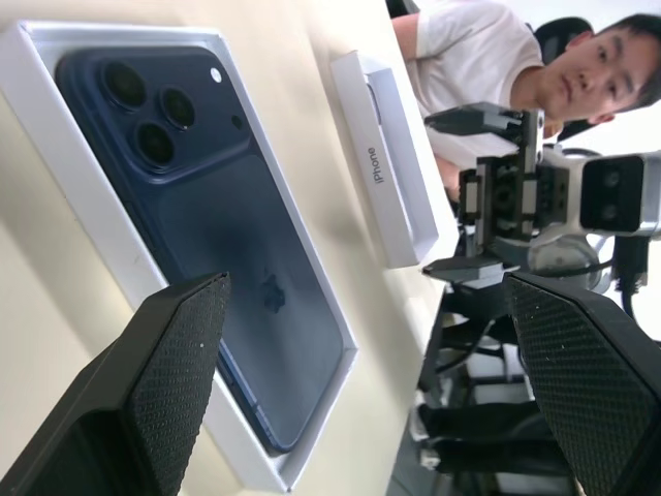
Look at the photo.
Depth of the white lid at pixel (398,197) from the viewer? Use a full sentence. The distance from the camera to the white lid at pixel (398,197) is 34 centimetres.
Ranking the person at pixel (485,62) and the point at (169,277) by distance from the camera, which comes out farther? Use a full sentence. Ranking the person at pixel (485,62) and the point at (169,277) by depth, the farther comes out as the person at pixel (485,62).
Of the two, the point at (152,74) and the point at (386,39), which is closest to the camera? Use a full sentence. Checking the point at (152,74) against the point at (386,39), the one with less depth is the point at (152,74).
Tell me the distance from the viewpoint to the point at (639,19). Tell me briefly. The point at (639,19) is at a depth of 81 centimetres.
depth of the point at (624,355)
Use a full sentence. The point at (624,355) has a depth from the camera of 6 centimetres.
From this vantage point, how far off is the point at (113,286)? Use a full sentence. The image puts the point at (113,286) at a depth of 13 centimetres.
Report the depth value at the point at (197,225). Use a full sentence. The range from the camera to the point at (197,225) is 15 centimetres.
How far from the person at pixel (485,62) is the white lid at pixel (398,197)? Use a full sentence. The direct distance between the white lid at pixel (398,197) and the person at pixel (485,62) works out to 70 centimetres.
